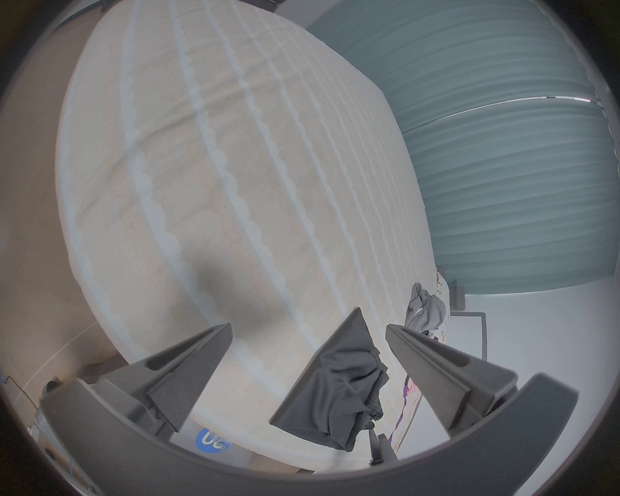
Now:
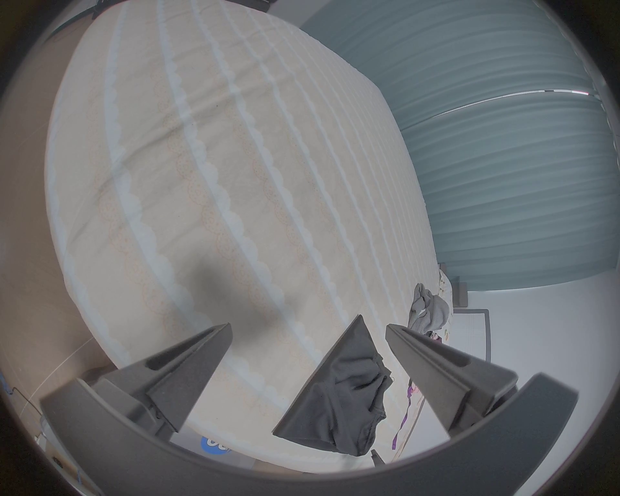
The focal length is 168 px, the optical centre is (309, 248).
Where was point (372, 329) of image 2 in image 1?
[369, 322]
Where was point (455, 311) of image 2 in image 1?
[452, 313]
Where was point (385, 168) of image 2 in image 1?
[385, 167]
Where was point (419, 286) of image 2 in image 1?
[417, 285]
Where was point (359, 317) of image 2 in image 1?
[358, 309]
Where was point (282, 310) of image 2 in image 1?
[283, 294]
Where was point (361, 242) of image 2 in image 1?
[360, 236]
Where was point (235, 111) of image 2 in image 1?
[245, 105]
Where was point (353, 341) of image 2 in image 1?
[351, 332]
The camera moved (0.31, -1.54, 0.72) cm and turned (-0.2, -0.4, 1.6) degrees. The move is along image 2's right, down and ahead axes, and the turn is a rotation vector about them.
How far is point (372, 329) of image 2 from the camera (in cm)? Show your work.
Match in image 1: (369, 322)
Lens distortion: too large to triangulate
Depth ≈ 31.0 cm
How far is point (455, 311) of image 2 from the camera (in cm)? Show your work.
Match in image 1: (452, 313)
Lens distortion: too large to triangulate
Depth ≈ 118.3 cm
